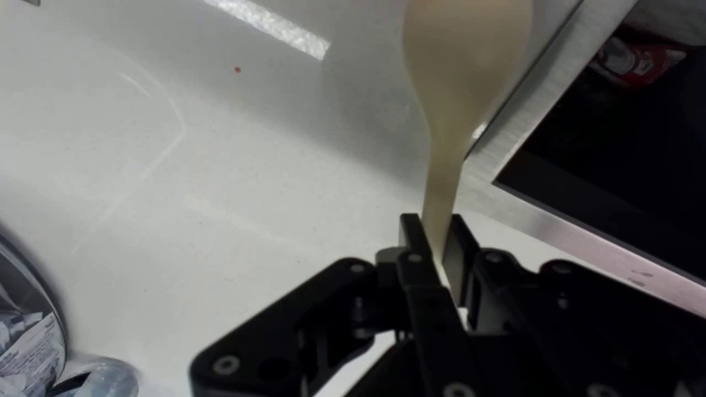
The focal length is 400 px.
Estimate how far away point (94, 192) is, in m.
0.206
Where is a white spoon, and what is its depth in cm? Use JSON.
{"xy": [465, 60], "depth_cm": 15.2}
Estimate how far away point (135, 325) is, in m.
0.262
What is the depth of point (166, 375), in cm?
29.1
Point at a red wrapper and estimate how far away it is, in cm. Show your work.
Position in the image: (637, 64)
Opposite edges: (633, 87), (640, 45)
Apparent span = √((640 - 633)² + (87 - 45)²) = 43 px
Real span ≈ 4.2 cm
Distance = focal length · real span / apparent span = 400 · 4.2 / 43 = 39.1 cm
